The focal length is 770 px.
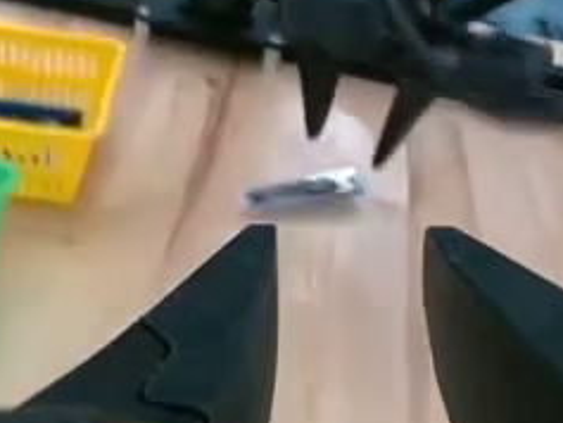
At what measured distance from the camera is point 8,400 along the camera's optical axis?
13.08 inches

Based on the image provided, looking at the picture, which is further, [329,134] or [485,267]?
[329,134]

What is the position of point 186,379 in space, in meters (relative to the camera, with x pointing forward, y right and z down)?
(0.066, -0.008, 0.014)

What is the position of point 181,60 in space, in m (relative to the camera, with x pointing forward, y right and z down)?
(0.599, -0.079, -0.119)

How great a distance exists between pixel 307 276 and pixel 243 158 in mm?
113

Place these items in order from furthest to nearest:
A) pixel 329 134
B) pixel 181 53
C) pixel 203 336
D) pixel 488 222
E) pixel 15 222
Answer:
pixel 181 53
pixel 329 134
pixel 488 222
pixel 15 222
pixel 203 336

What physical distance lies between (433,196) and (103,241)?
221mm

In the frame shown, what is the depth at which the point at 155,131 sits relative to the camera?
20.21 inches

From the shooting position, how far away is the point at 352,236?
0.463m

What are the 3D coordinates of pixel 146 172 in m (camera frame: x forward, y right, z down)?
(0.475, -0.083, -0.025)

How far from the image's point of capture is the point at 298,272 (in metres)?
0.429

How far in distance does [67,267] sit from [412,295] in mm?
185

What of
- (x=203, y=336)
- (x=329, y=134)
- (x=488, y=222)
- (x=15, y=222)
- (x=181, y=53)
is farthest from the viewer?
(x=181, y=53)

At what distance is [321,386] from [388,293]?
0.261 ft

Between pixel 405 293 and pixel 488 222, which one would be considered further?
pixel 488 222

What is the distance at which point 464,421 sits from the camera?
0.092 m

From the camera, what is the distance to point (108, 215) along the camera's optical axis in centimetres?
43.8

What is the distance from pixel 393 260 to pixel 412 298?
0.097ft

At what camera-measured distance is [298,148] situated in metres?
0.529

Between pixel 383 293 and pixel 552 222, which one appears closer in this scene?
pixel 383 293

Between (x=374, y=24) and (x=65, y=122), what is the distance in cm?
23.1

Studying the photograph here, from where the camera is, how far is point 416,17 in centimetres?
36.0

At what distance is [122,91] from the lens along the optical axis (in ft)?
1.786
